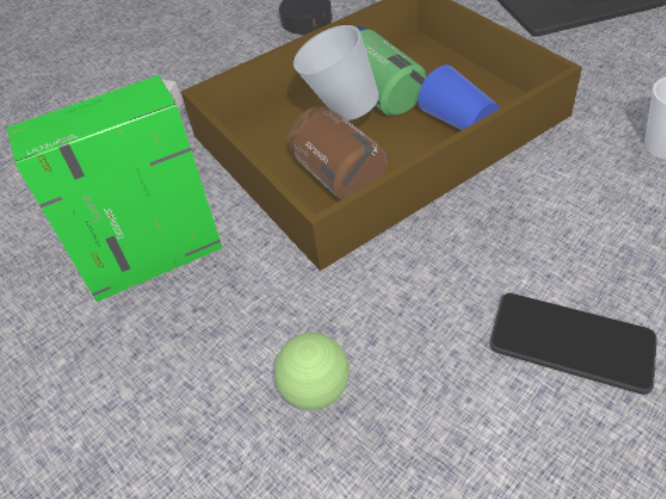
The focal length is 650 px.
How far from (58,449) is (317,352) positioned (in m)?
0.25

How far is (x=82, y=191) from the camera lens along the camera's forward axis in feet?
1.95

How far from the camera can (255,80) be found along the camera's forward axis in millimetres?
860

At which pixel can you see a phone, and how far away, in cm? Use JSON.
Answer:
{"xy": [575, 342], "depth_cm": 60.9}

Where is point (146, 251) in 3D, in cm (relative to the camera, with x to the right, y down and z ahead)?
(-19.7, 0.2, 68.1)

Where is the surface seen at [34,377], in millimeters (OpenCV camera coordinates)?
(-294, 125, 645)

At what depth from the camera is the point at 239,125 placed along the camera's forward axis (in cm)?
87.0

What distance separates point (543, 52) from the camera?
2.621 feet

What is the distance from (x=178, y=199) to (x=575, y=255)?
1.368 ft

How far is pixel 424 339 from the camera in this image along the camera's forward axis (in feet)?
2.08

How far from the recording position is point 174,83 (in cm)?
87.7

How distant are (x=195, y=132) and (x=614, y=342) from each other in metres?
0.56

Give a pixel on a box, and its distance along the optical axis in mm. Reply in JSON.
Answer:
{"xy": [118, 185], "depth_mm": 608}

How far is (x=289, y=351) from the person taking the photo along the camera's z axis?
56.6 cm

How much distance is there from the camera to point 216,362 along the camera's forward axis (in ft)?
2.09
